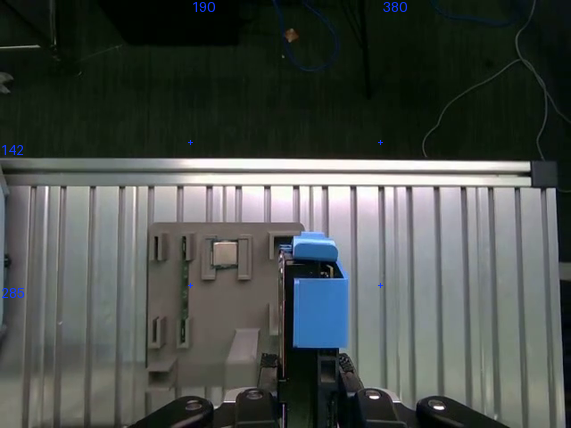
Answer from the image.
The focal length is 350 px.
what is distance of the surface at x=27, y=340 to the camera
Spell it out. forty-six centimetres
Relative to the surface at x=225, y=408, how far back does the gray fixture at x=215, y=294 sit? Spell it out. thirty-six centimetres
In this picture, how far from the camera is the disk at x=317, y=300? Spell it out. twelve centimetres
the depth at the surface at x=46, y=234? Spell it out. forty-seven centimetres
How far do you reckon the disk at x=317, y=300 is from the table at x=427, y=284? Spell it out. forty-two centimetres
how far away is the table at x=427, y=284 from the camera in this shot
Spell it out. forty-nine centimetres
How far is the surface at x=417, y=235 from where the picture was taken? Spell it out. forty-nine centimetres
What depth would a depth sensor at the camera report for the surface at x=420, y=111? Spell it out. one hundred thirty-two centimetres
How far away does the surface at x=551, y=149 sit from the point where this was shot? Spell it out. one hundred thirty-four centimetres
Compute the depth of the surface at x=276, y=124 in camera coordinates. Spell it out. one hundred twenty-nine centimetres
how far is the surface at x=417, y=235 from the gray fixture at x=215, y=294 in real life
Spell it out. twenty-nine centimetres
